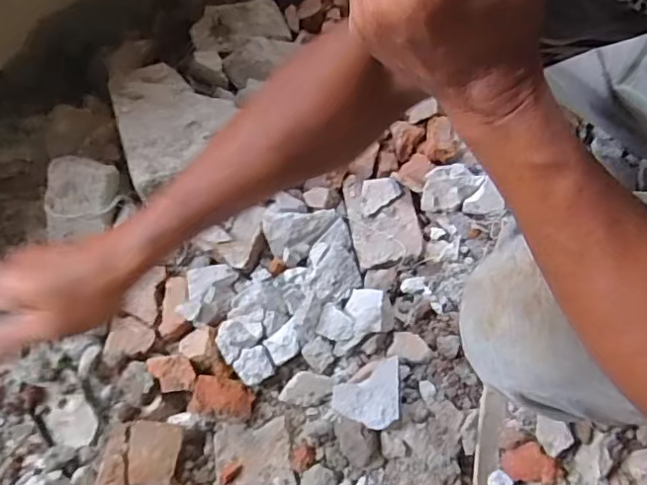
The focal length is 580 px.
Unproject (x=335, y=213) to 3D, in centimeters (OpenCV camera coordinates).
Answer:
(1.8, -3.8, 75.4)

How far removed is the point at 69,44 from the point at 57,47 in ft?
0.059

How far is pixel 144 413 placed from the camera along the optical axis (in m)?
0.713

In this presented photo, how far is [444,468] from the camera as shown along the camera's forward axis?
2.056 ft

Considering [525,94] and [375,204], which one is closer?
[525,94]

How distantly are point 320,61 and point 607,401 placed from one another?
0.295 metres

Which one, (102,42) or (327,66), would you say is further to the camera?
(102,42)

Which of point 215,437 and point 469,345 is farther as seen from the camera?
point 215,437

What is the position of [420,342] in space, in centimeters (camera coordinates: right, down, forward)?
(11.8, 12.0, 69.1)

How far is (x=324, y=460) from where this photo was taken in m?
0.671

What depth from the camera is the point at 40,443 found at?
27.60 inches

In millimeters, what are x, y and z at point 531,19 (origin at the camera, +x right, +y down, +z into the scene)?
(97, -104, 256)

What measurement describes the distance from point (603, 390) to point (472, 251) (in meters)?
0.375

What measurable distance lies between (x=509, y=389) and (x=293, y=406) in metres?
0.391

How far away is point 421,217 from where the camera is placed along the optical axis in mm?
754

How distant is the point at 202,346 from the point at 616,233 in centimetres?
54.1

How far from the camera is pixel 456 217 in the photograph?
73.1 centimetres

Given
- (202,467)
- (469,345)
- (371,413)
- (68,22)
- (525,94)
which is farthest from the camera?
(68,22)

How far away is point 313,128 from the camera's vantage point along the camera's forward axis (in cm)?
41.6

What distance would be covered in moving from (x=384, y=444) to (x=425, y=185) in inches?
12.35

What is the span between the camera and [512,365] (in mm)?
364

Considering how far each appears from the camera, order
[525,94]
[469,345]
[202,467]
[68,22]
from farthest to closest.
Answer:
[68,22], [202,467], [469,345], [525,94]

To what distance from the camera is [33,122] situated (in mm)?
872
